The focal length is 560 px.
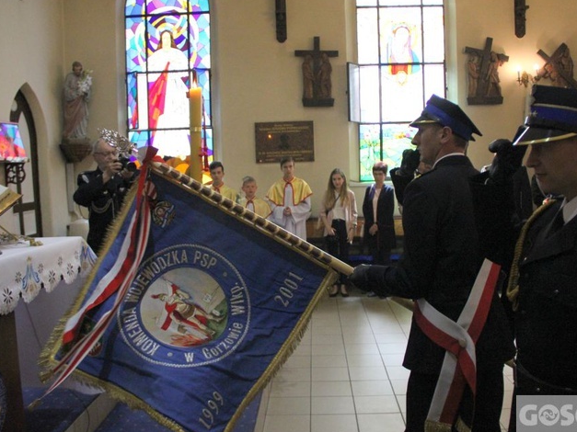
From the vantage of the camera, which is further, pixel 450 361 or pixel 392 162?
pixel 392 162

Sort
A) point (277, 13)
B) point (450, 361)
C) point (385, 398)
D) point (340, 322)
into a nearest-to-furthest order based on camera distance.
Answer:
point (450, 361)
point (385, 398)
point (340, 322)
point (277, 13)

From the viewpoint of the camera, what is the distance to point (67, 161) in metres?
7.23

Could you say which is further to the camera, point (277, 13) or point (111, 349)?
point (277, 13)

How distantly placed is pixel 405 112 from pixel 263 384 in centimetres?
639

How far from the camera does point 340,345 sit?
179 inches

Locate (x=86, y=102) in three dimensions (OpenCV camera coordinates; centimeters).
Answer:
(-262, -147, 725)

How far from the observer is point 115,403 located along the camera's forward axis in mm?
3187

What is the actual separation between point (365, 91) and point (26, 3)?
170 inches

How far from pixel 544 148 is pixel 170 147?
6.78m

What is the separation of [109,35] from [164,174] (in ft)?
20.2

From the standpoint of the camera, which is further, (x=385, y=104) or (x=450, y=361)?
(x=385, y=104)

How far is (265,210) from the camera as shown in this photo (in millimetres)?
6315

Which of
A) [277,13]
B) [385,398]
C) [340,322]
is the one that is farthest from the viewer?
[277,13]

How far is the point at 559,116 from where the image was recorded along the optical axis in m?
1.35

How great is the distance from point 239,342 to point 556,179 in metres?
1.12

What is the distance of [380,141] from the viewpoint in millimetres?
7696

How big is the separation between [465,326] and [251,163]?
5727 mm

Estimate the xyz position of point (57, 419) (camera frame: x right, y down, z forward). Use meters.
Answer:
(-1.07, 0.95, 2.62)

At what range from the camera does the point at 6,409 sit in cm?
224

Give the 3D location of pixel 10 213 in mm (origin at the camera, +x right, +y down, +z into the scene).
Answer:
(-2949, -25, 5973)

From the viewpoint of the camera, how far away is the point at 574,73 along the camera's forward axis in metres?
7.27

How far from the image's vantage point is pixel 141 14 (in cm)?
769
